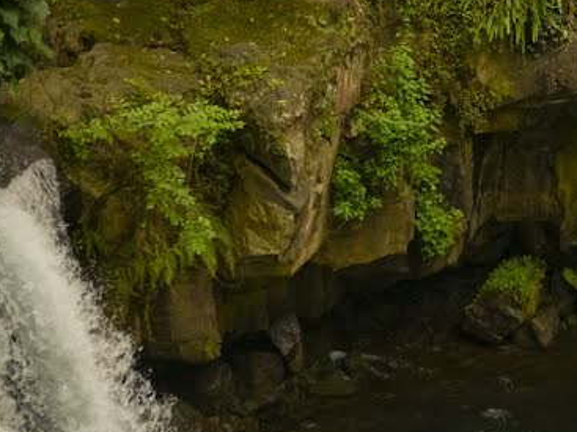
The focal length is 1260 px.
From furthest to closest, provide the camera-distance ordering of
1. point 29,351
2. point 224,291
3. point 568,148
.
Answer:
1. point 568,148
2. point 224,291
3. point 29,351

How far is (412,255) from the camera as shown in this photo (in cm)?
1517

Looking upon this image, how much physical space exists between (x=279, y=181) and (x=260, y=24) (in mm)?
1833

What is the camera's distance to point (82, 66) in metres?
12.4

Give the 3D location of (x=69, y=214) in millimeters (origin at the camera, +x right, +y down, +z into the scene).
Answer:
(-2014, -18, 11864)

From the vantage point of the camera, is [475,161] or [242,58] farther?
[475,161]

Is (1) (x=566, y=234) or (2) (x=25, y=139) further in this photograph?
(1) (x=566, y=234)

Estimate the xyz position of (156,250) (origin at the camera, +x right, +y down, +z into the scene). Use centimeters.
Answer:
(-123, 32, 1196)

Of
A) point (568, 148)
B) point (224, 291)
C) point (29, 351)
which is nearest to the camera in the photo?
point (29, 351)

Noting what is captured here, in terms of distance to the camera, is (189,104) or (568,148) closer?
(189,104)

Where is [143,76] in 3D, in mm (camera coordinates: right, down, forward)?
(-1392, -1354, 12293)

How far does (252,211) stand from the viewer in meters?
12.3

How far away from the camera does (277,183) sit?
1216 centimetres

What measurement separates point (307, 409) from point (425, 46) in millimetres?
4344

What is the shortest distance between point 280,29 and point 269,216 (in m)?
2.01

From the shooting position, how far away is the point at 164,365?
13.4 meters

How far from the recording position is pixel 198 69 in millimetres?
12389

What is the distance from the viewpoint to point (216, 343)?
42.4ft

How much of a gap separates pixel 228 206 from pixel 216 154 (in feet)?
1.72

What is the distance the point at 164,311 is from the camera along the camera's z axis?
12.5 m

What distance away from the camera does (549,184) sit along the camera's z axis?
15.8 metres

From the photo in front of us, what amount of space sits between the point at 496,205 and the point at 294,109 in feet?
15.2

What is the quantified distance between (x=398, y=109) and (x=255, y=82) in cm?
199
